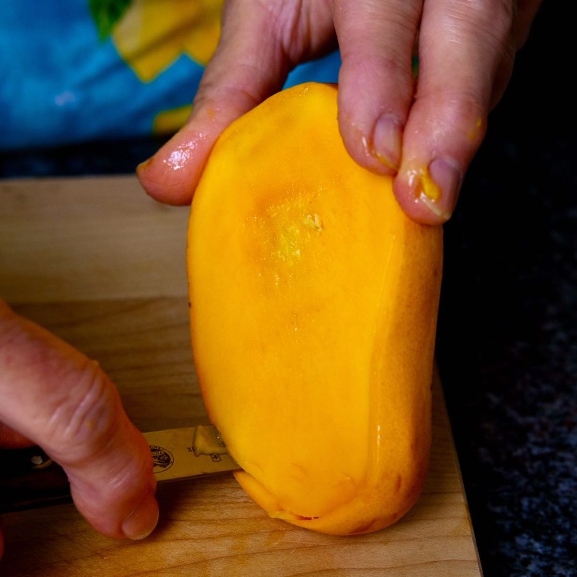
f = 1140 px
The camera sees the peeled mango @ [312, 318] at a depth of 25.8cm.
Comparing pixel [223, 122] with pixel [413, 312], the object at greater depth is pixel [223, 122].
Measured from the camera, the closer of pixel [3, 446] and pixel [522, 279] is pixel [3, 446].
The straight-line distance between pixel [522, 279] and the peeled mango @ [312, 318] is 14.3cm.
